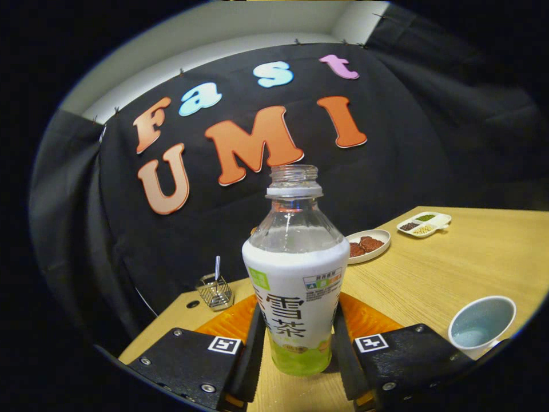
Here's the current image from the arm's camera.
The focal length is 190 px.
[request] What distance is there between the divided dish located at <424, 223> and the counter located at <442, 268> (mm)?
[reply] 273 mm
[request] Of the divided dish located at <424, 223> and the bottle located at <297, 268>, which is a longer way from the camera?
[reply] the divided dish
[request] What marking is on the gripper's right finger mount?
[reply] It has a black and white square marker on it.
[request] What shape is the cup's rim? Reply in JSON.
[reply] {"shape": "round"}
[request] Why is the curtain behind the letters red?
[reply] It's not red; it's black.
[request] Give an estimate of the distance between the bottle located at <297, 268> and the spot at pixel <342, 138>. Report lengths in mm.
[reply] 764 mm
